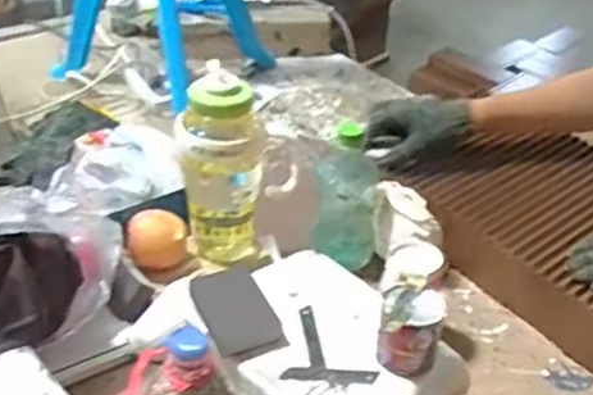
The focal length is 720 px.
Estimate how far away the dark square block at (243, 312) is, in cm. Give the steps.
Edges: (217, 271), (257, 355)
True size ≈ 9.9 cm
Size in pixels = √((257 − 217)² + (355 − 271)²) = 93 px
Distance = focal length × true size ÷ size in pixels = 720 × 9.9 ÷ 93 = 76.6 cm
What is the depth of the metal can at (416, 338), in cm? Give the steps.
Edges: (429, 288), (404, 378)
True size ≈ 9.5 cm
Size in pixels = √((429 − 404)² + (378 − 288)²) = 93 px
Distance = focal length × true size ÷ size in pixels = 720 × 9.5 ÷ 93 = 73.5 cm
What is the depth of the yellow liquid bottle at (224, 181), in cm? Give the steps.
Edges: (213, 67), (241, 263)
True size ≈ 24.0 cm
Size in pixels = √((241 − 213)² + (263 − 67)²) = 198 px
Distance = focal length × true size ÷ size in pixels = 720 × 24.0 ÷ 198 = 87.3 cm
